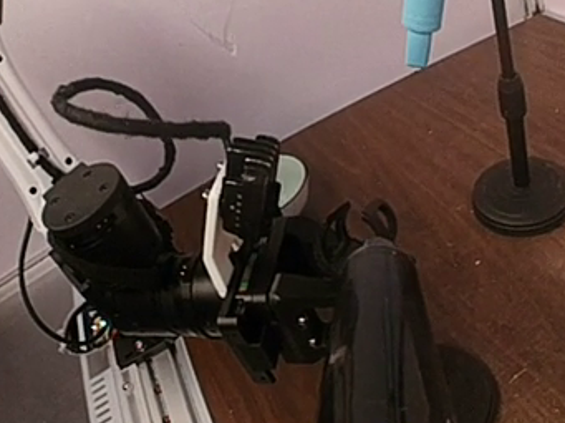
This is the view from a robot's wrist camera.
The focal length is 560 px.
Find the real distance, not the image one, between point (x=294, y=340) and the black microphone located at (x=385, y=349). Close to 20.8 cm.
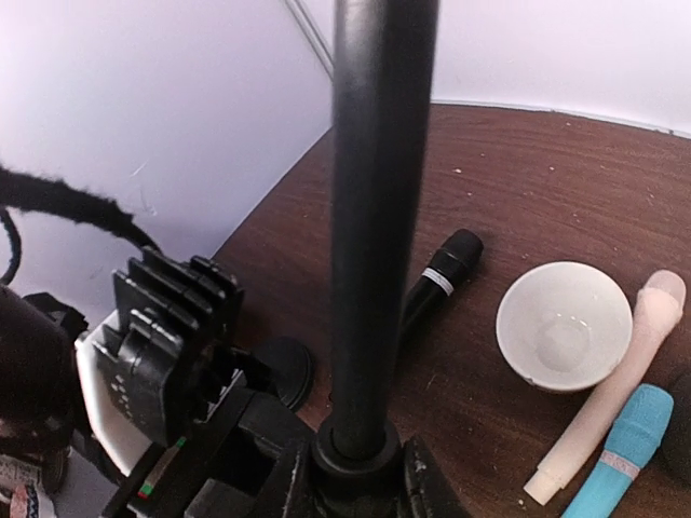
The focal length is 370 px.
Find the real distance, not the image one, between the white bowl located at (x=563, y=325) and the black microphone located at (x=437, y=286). Close to 13.5 cm.
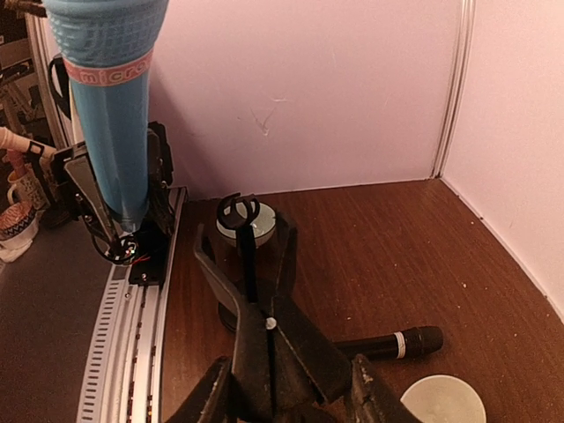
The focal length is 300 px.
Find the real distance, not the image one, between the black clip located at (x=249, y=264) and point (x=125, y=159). Close to 27.1 cm.
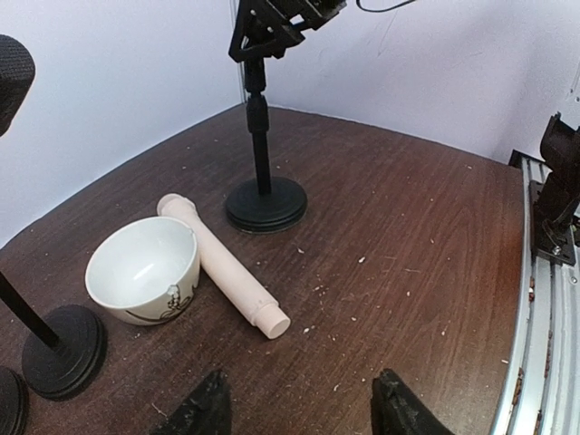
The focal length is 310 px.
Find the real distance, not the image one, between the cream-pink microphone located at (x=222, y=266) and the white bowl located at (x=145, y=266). Close to 9.2 cm.
